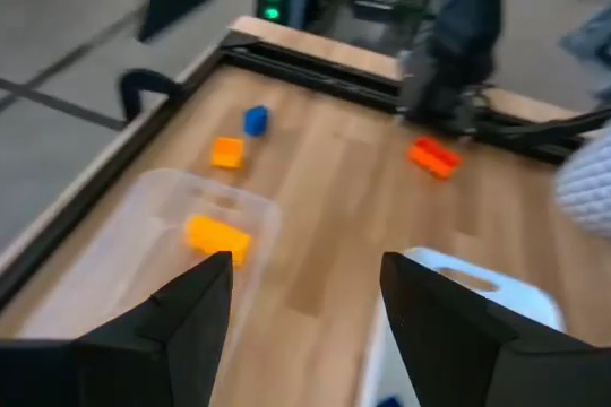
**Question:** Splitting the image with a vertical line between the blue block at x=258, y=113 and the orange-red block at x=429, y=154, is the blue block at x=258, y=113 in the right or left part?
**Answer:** left

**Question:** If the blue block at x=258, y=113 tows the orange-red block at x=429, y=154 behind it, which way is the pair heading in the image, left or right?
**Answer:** left

